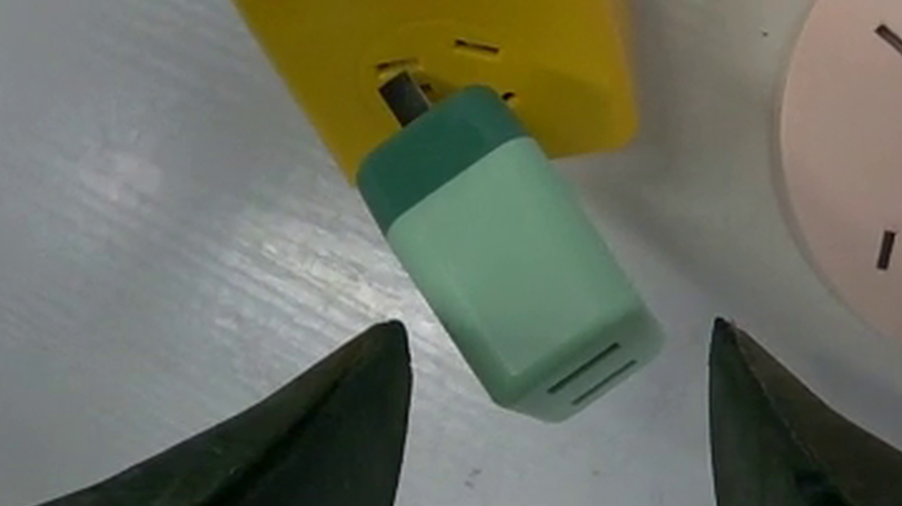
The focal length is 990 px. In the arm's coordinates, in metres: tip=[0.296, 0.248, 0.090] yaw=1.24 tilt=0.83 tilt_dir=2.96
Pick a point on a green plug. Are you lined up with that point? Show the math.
Green plug: pixel (499, 244)
Going straight down, the gripper lands at: (553, 350)
Offset right in the picture ~ -0.006 m
Offset up in the picture ~ 0.017 m
Picture right, in the arm's axes = (cos(yaw), sin(yaw)) = (cos(1.24), sin(1.24)) = (0.325, 0.946)
Picture up, in the arm's axes = (-sin(yaw), cos(yaw)) = (-0.946, 0.325)
Move = offset right * picture right + offset up * picture up = -0.006 * (0.325, 0.946) + 0.017 * (-0.946, 0.325) = (-0.018, 0.000) m
Target = tip + move = (0.296, 0.248) + (-0.018, 0.000) = (0.278, 0.248) m
Length of the move = sqrt((-0.018)**2 + 0.000**2) = 0.018 m
Lined up (within 0.02 m)? 0.018 < 0.02, so yes
